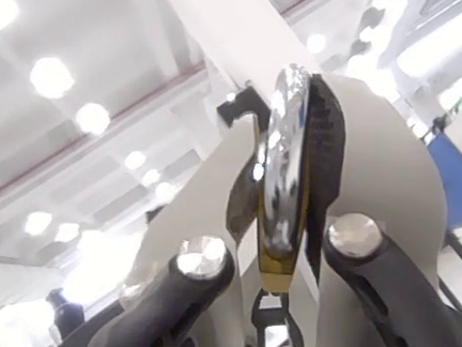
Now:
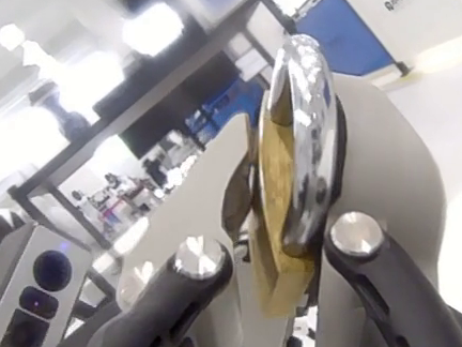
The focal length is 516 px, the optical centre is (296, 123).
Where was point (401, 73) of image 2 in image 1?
out of view
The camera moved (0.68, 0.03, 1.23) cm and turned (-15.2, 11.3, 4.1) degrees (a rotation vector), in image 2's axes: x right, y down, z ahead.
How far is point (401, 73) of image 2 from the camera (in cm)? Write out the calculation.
Match in image 1: out of view, so can't triangulate
Depth by eye ~ 438.8 cm
